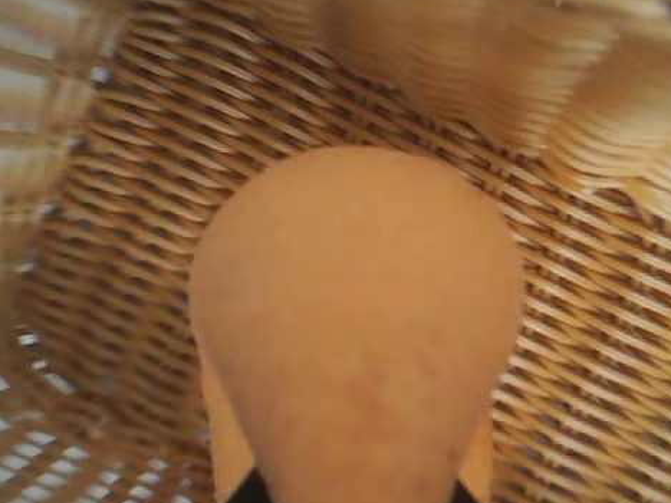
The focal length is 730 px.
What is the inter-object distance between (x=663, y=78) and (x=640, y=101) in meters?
0.01

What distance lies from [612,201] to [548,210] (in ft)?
0.06

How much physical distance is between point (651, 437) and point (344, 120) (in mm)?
123

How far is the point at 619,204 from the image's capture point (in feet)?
0.66

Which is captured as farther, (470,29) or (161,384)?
(161,384)

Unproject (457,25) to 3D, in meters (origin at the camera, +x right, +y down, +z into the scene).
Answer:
(0.025, -0.047, 0.154)

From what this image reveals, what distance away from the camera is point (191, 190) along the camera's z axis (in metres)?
0.22

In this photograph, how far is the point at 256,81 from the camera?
0.21m

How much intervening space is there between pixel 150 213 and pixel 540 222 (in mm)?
113

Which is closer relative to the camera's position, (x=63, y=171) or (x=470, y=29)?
(x=470, y=29)

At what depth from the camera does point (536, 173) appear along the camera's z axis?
20.2 cm

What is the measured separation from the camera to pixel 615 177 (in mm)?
189

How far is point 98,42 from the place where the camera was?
213mm

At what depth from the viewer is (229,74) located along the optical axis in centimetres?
21.4

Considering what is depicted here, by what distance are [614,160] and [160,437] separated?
0.15m

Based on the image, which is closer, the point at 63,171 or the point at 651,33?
the point at 651,33

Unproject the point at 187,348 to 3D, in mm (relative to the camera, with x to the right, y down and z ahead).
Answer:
(-44, 29, 221)

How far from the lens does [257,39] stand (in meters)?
0.21

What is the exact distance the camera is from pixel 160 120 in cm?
21.7

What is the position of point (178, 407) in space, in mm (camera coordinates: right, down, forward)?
(-47, 47, 222)

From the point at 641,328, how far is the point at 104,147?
162 mm
